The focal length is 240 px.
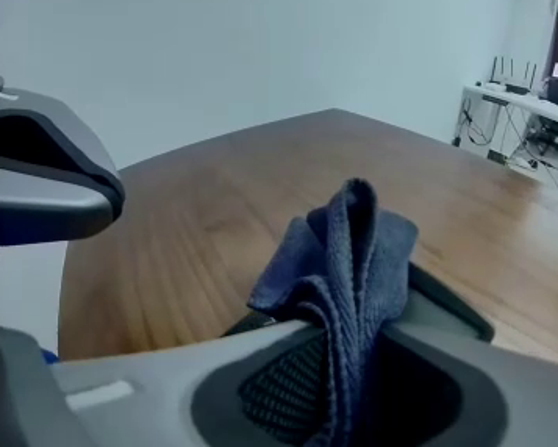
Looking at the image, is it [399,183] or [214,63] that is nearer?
[399,183]

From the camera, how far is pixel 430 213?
0.248 m

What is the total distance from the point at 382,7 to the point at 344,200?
2.623 feet

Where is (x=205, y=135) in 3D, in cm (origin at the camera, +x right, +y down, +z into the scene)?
(-17.2, -19.3, 52.6)

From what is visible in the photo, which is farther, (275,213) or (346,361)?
(275,213)

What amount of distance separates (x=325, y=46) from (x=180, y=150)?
0.448 meters

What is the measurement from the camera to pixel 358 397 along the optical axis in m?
0.076

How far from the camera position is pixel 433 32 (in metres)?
0.619

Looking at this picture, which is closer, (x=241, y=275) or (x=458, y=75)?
(x=241, y=275)

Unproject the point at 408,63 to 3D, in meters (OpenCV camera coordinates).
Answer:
(0.443, -0.598, 0.658)

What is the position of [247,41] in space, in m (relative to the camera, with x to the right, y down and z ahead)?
(-0.094, -0.394, 0.452)

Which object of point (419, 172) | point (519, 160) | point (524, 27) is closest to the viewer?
point (419, 172)

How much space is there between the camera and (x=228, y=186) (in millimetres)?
361

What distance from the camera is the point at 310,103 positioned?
0.594 m

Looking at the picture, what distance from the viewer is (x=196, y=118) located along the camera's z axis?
1.642 feet

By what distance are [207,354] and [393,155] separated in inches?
16.02

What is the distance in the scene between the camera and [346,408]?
0.247 ft

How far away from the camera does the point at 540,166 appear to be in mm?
1377

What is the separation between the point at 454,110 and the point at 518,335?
1.326m

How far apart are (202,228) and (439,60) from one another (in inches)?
44.27

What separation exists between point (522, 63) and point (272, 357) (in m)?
1.976

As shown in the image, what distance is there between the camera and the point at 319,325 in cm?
8.8

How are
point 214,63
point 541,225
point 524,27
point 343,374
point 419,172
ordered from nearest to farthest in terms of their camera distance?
point 343,374
point 541,225
point 419,172
point 214,63
point 524,27
